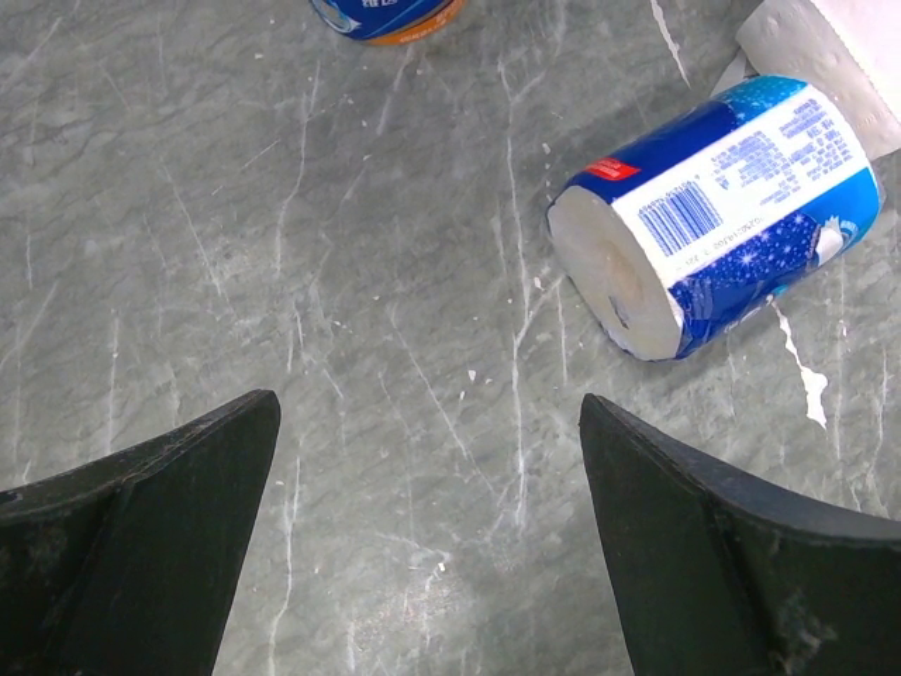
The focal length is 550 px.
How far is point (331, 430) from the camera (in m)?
0.318
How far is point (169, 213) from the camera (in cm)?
31.9
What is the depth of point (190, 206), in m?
0.320
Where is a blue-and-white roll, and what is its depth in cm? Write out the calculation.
Location: (706, 217)
Edge pixels: (661, 128), (772, 296)
Span in pixels = sqrt((772 - 661)^2 + (296 - 128)^2) = 201 px
True span: about 9.2 cm
Distance from the camera = focal length * true span / span in pixels = 550 * 9.2 / 201 = 25.2 cm
